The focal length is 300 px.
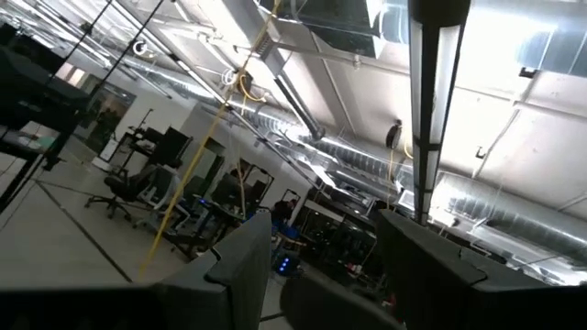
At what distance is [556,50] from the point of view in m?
1.450

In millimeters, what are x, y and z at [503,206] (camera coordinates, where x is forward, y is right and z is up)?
(4167, 2957, -552)

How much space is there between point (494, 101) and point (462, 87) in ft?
1.046

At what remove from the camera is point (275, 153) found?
6111mm

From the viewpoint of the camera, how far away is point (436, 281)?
6.8 centimetres

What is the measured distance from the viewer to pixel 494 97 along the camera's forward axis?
107.04 inches

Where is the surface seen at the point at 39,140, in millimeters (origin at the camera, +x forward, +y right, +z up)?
(2254, -1968, 209)

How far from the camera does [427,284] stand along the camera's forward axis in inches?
2.80

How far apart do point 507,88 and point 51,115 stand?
12.264 feet

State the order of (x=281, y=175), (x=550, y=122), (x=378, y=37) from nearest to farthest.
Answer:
(x=378, y=37), (x=550, y=122), (x=281, y=175)

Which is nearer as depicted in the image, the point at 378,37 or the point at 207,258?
the point at 207,258

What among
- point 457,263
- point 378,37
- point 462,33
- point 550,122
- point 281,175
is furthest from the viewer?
point 281,175

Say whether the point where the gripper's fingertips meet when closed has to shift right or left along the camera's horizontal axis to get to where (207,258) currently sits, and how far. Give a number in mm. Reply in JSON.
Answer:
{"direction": "left", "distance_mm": 31}

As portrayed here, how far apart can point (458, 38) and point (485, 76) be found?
1.794 meters

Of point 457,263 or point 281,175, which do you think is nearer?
point 457,263

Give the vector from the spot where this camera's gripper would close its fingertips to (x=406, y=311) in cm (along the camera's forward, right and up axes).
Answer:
(-2.7, 2.1, -2.1)

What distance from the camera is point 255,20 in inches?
124.32

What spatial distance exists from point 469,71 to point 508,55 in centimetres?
110.9

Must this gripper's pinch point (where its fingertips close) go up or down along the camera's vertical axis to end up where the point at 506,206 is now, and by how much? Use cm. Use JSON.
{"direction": "down", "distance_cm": 53.2}

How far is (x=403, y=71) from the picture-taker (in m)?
3.121

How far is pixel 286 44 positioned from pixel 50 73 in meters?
2.433

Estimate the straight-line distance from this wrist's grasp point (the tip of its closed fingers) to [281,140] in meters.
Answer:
6.003

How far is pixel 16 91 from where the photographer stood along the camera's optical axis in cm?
203.6

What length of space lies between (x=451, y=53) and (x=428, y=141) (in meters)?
0.940

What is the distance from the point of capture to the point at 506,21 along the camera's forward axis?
4.826 ft

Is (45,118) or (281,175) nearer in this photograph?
(45,118)

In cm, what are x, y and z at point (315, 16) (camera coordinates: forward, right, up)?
(207.0, 14.2, 106.6)
